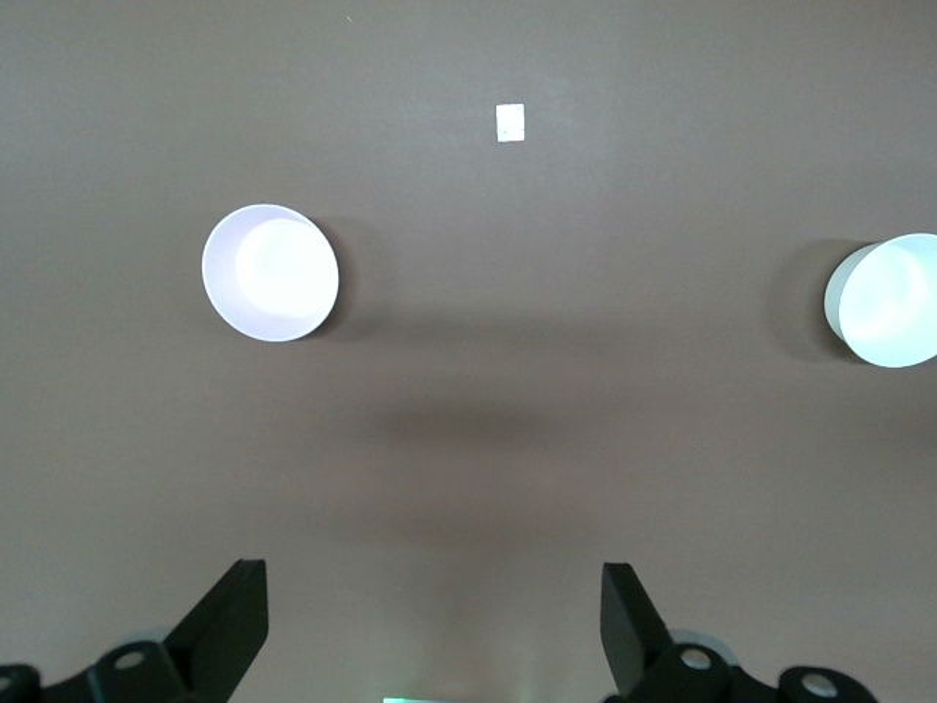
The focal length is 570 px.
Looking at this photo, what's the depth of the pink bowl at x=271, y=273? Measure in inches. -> 20.9 inches
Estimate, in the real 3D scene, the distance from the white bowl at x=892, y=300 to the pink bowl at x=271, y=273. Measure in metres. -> 0.574 metres
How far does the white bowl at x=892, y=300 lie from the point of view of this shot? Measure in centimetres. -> 51.5 centimetres
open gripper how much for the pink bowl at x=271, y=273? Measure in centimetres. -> 11.8 centimetres
